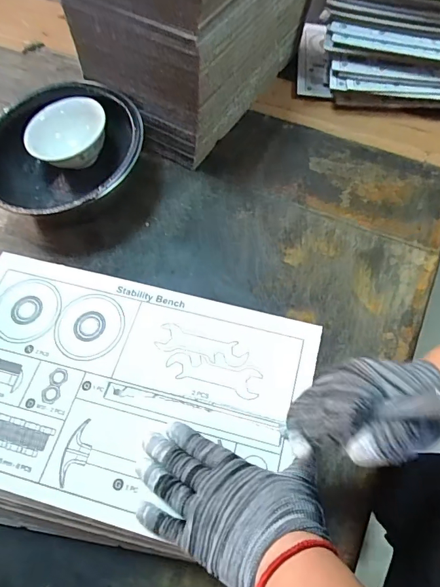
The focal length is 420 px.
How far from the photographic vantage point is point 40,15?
0.925 metres

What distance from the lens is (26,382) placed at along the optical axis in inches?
16.52

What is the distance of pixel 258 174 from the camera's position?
0.690 metres

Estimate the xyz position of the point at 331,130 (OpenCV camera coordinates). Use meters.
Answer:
(0.199, -0.289, 0.740)

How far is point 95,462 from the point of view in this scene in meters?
0.382

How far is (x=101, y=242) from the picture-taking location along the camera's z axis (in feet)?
2.221

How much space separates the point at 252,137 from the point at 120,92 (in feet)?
0.752

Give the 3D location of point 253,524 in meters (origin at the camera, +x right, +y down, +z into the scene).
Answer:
(0.025, 0.172, 0.312)

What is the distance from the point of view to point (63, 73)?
2.773 feet

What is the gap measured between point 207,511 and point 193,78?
1.633ft

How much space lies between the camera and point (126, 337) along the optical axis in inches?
17.29

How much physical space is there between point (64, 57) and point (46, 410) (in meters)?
0.762

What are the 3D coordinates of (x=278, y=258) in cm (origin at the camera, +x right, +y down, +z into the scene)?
(8.7, -5.2, 62.2)

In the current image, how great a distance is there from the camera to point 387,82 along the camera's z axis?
0.712 meters

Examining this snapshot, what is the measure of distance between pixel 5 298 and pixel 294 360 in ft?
1.052

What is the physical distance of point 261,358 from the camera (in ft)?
1.392

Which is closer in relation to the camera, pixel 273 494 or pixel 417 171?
pixel 273 494

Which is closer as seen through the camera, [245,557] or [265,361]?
[245,557]

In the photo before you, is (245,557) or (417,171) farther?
(417,171)

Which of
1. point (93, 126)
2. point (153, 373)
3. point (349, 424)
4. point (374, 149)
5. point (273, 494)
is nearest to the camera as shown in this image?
point (349, 424)

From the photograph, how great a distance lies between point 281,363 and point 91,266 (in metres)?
0.351

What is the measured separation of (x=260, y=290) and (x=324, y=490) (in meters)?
0.267

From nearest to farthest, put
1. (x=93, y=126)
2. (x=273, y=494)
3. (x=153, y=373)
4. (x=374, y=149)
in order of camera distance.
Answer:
(x=273, y=494)
(x=153, y=373)
(x=93, y=126)
(x=374, y=149)
